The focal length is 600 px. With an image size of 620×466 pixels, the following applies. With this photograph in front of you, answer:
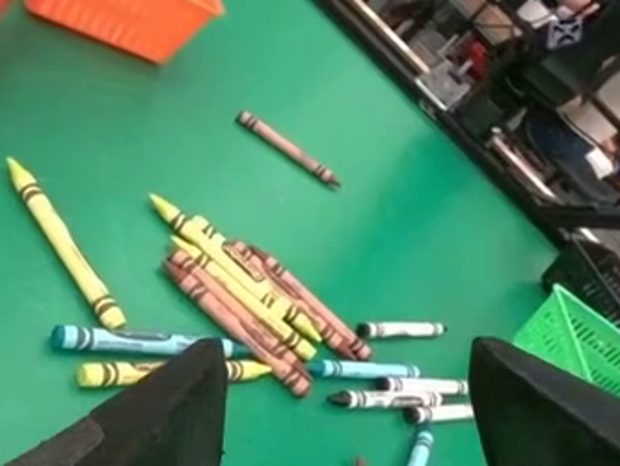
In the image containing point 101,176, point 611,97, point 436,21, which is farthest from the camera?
point 436,21

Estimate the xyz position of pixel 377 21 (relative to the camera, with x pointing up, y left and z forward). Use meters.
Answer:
(0.257, -0.081, 0.750)

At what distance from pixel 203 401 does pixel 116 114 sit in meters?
0.270

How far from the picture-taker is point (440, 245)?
491 millimetres

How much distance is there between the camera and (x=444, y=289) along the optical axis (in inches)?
17.51

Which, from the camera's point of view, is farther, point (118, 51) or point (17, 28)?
point (118, 51)

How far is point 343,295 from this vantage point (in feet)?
1.172

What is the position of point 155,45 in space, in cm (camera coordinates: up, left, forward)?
(11.4, 9.5, 37.1)

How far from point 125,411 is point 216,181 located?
280mm

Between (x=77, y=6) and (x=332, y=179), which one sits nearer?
(x=77, y=6)

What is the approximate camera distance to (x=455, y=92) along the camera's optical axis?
2.386ft

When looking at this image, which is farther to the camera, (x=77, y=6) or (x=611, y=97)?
(x=611, y=97)

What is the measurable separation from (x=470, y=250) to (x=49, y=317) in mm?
382

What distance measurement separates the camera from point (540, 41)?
642 mm

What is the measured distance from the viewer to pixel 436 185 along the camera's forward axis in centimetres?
57.0

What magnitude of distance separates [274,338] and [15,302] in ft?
0.377

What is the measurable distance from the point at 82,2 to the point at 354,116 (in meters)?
0.269

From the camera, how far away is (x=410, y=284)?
41.8cm

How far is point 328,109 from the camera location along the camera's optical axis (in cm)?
51.9

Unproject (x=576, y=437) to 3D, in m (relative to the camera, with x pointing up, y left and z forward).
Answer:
(-0.024, -0.032, 0.072)

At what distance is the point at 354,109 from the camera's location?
55.7 cm

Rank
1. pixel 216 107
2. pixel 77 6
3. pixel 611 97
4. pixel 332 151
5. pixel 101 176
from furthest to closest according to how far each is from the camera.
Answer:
pixel 611 97
pixel 332 151
pixel 216 107
pixel 77 6
pixel 101 176
